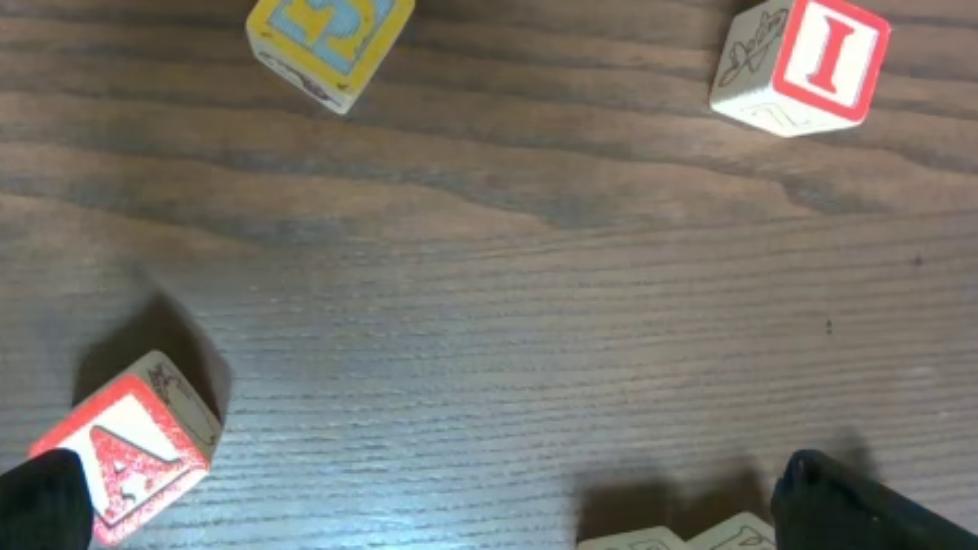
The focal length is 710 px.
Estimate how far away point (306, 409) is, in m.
0.198
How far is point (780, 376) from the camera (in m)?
0.223
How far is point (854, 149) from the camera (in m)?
0.225
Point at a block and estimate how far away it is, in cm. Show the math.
Location: (806, 42)
Edges: (727, 39), (874, 88)
Span in pixels = √((874 − 727)² + (88 − 39)²) = 155 px
Physical span ≈ 4.2 cm
Depth = focal length × physical span / span in pixels = 710 × 4.2 / 155 = 19.2 cm
